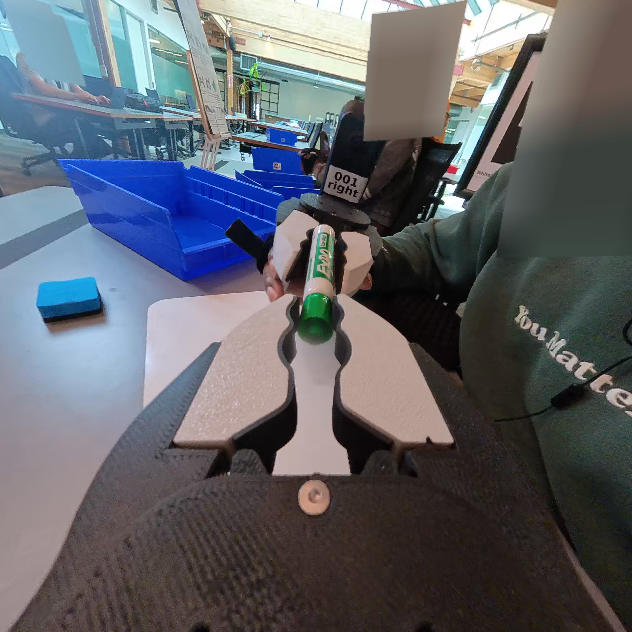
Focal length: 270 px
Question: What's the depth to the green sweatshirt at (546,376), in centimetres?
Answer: 22.1 centimeters

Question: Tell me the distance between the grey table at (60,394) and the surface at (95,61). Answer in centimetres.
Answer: 606.5 centimeters

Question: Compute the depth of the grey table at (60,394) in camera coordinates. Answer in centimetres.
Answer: 21.4 centimeters

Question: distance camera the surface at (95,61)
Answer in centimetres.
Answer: 387.4 centimeters

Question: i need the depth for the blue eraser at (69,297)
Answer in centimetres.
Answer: 28.1 centimeters

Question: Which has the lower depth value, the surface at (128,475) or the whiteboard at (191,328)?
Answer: the surface at (128,475)

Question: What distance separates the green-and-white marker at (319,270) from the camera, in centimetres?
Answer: 15.5 centimeters

